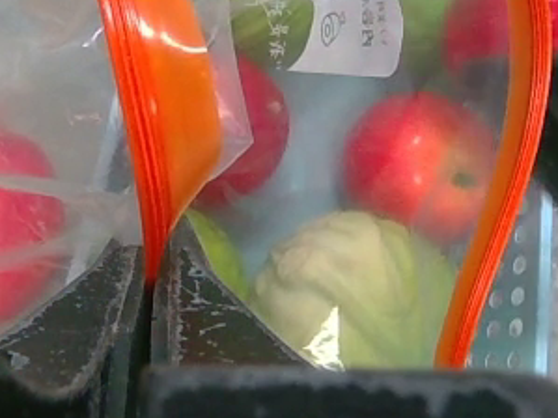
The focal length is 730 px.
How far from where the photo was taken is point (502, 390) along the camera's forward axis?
37 millimetres

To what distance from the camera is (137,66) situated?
0.110 metres

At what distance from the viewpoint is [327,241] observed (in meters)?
0.320

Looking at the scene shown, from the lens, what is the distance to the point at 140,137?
0.111 metres

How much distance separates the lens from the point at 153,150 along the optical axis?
111mm

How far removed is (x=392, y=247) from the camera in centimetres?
31.9

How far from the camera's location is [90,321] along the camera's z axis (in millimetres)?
88

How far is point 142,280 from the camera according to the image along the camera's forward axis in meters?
0.110
